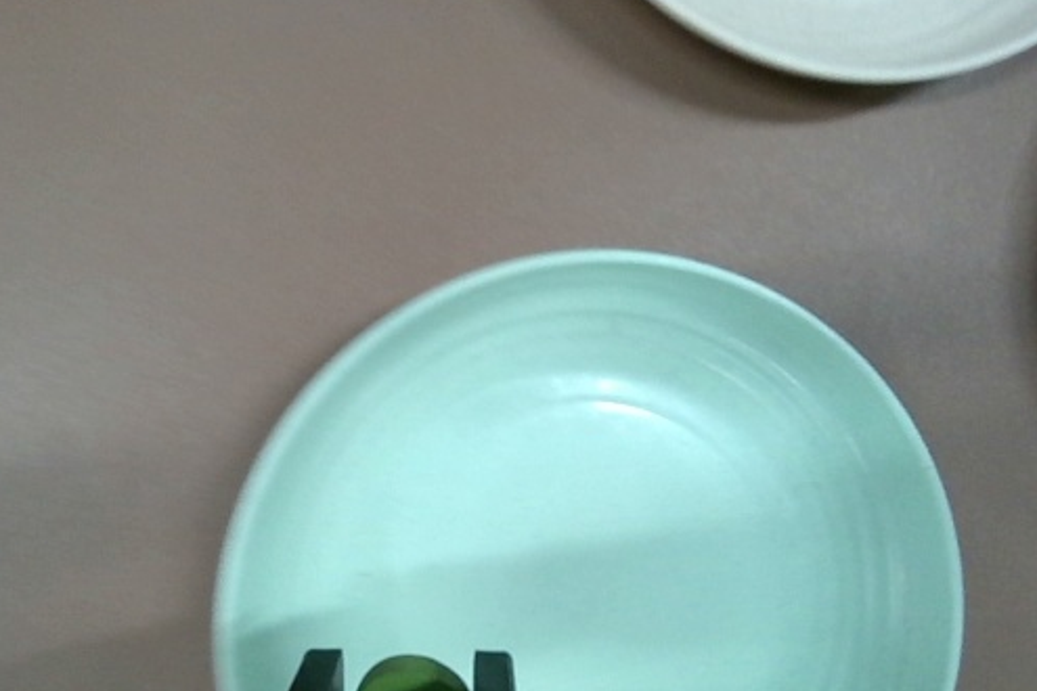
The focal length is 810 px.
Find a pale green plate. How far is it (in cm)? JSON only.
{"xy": [610, 467], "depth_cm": 23.3}
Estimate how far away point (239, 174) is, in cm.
22.5
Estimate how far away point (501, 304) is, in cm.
21.3
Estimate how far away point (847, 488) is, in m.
0.227
